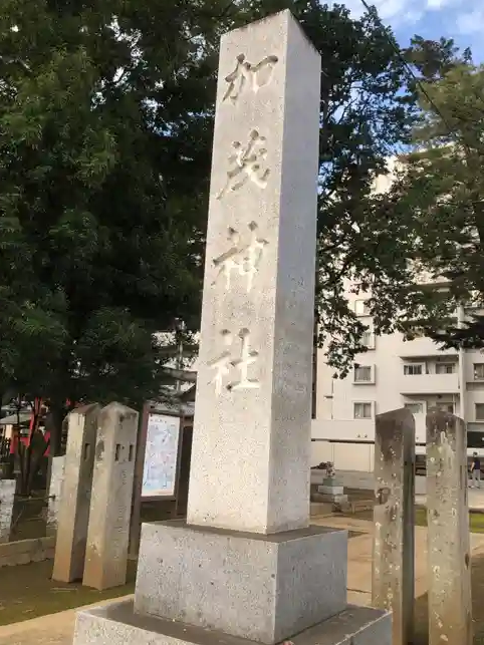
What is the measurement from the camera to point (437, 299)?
18.6 metres

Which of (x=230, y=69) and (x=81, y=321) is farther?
(x=81, y=321)

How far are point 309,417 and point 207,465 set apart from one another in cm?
59

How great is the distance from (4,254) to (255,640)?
7488 millimetres

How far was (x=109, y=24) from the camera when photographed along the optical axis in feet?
35.0

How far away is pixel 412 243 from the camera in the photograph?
51.4 ft

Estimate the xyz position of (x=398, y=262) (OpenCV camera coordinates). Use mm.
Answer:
(4085, -1575, 15380)

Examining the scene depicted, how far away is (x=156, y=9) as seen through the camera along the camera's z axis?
10.6 metres

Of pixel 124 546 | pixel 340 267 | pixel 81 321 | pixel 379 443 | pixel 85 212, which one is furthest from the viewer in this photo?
pixel 340 267

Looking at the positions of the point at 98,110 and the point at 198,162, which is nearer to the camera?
the point at 98,110

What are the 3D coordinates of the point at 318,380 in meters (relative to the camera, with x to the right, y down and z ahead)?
(5.22, 3.96, 40.03)

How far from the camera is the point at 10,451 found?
2107 centimetres

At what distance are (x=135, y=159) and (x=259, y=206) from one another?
7825 millimetres

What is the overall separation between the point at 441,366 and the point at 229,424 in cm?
3622

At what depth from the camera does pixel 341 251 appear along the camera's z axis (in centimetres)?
1679

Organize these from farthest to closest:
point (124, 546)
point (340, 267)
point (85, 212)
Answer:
point (340, 267)
point (85, 212)
point (124, 546)

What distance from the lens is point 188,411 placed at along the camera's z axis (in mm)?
13515

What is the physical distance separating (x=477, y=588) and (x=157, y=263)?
691 cm

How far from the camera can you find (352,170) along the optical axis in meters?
15.4

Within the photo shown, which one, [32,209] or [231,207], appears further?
[32,209]

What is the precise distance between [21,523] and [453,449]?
7.63 metres

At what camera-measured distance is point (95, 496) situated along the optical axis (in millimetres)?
6649

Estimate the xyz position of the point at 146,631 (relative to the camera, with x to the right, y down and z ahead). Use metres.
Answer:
(-0.40, 1.30, 2.48)
